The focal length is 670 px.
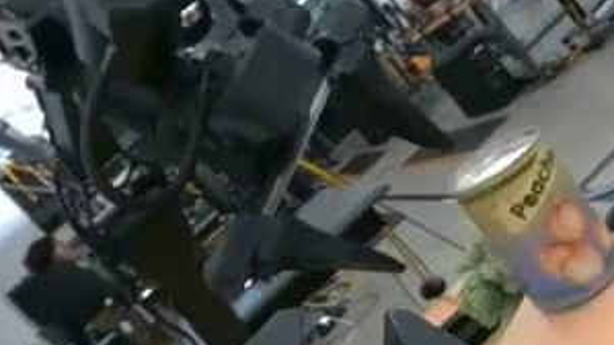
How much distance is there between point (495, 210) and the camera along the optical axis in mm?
412

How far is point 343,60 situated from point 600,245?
0.199 meters

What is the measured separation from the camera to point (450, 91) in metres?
4.796

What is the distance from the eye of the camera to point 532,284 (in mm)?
427

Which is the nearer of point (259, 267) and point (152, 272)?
point (259, 267)

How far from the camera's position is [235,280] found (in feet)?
1.094

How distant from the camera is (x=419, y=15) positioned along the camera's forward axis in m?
4.722

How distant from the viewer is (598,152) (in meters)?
3.125

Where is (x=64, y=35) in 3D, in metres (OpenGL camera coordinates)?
(-0.133, 0.075, -0.367)

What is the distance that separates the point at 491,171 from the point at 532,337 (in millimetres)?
110

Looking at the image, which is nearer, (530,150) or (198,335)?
(530,150)

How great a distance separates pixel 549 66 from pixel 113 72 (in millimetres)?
4577

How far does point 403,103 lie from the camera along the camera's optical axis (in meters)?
0.392

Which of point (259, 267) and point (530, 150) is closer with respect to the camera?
point (259, 267)

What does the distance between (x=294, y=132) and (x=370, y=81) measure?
61 millimetres

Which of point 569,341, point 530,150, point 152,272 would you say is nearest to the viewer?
point 569,341

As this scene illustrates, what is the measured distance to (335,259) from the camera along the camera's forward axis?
35.9cm

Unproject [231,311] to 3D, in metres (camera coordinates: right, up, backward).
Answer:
(-0.077, -0.141, -0.664)

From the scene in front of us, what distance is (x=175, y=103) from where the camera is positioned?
0.360 m

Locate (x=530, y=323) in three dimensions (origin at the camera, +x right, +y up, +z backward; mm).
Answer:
(148, -100, -439)

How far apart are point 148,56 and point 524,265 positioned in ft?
0.861

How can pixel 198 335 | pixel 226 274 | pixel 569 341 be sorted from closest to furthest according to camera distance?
pixel 226 274 < pixel 569 341 < pixel 198 335

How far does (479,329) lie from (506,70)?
4.093m
